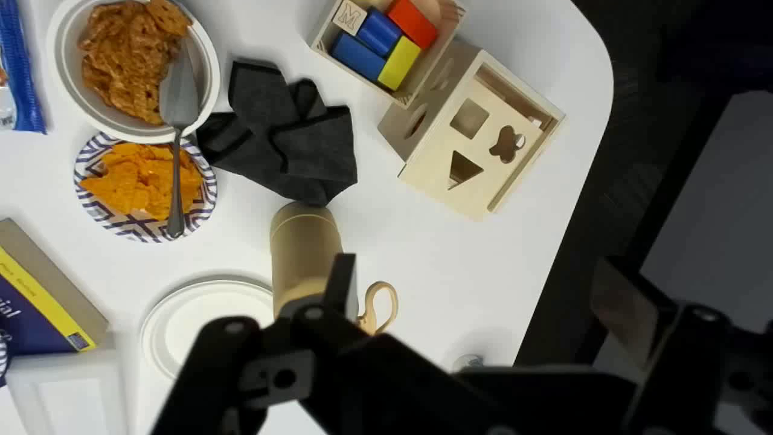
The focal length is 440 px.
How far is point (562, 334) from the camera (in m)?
2.178
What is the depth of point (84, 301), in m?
0.591
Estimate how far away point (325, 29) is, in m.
0.499
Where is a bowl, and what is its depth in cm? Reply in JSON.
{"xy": [111, 121], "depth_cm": 46.7}
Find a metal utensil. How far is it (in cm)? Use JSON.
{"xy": [178, 92], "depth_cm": 47.1}
